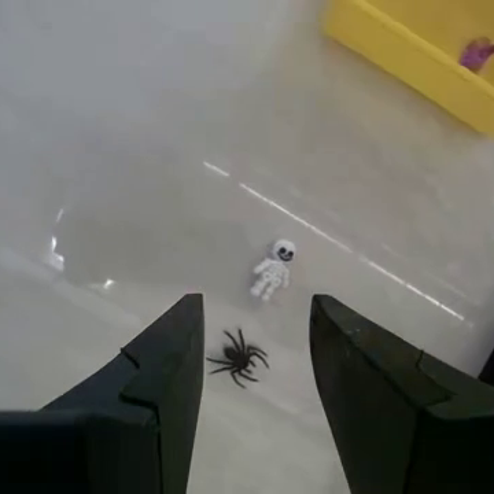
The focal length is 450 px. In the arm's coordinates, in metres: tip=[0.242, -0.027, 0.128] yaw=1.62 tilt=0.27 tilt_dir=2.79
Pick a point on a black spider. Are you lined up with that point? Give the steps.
Black spider: pixel (238, 356)
Where the gripper would land: (217, 252)
Error right in the image ≈ 0.013 m
Error up in the image ≈ -0.060 m
Image right, in the arm's axes = (cos(yaw), sin(yaw)) = (cos(1.62), sin(1.62)) = (-0.049, 0.999)
Image up, in the arm's axes = (-sin(yaw), cos(yaw)) = (-0.999, -0.049)
Move = error right × image right + error up × image up = 0.013 × (-0.049, 0.999) + (-0.060) × (-0.999, -0.049) = (0.059, 0.016) m
Target = tip + move = (0.242, -0.027) + (0.059, 0.016) = (0.301, -0.011) m
Distance to move = √(0.059² + 0.016²) = 0.061 m
Lined up (within 0.02 m)? 0.061 ≥ 0.02, so no
